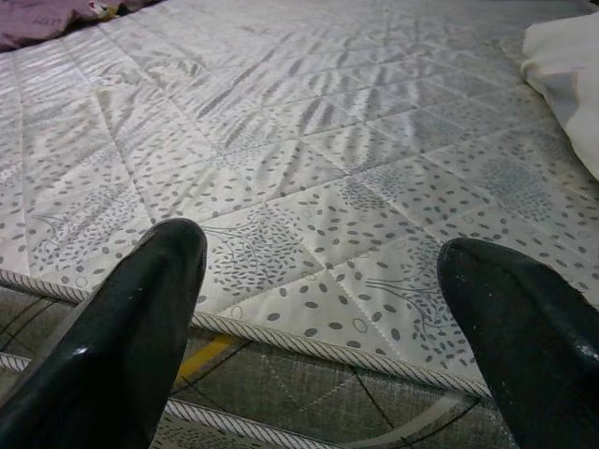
> So how far away from us is the spot at (21, 159) in this picture? Roughly is fine.
43 cm.
> depth of the spot at (214, 46)
Roughly is fine.
78 cm.
> Determine whether the spot at (250, 181) is located at a distance greater than 24 cm from the camera. True or false?
True.
